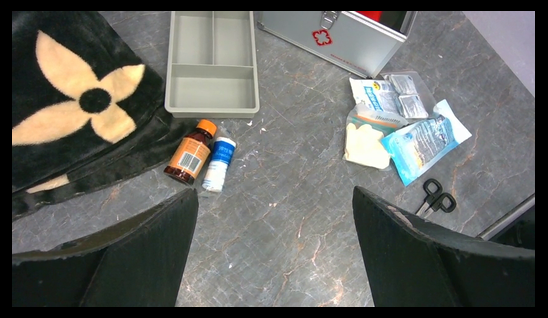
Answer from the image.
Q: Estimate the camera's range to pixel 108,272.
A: About 2.7 inches.
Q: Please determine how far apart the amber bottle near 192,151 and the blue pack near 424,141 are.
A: About 15.7 inches.
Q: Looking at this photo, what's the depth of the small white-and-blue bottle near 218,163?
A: About 15.5 inches.
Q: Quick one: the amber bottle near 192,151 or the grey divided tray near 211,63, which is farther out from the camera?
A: The grey divided tray.
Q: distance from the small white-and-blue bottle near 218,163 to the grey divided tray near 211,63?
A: About 7.9 inches.
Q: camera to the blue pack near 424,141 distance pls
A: About 18.8 inches.
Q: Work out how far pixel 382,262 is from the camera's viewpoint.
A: About 4.2 inches.
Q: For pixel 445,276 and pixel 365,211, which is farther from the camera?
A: Pixel 365,211.
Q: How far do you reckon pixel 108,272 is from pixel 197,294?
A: About 13.3 inches.
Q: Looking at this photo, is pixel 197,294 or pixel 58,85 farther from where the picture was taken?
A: Pixel 197,294.
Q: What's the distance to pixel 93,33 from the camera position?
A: About 12.9 inches.
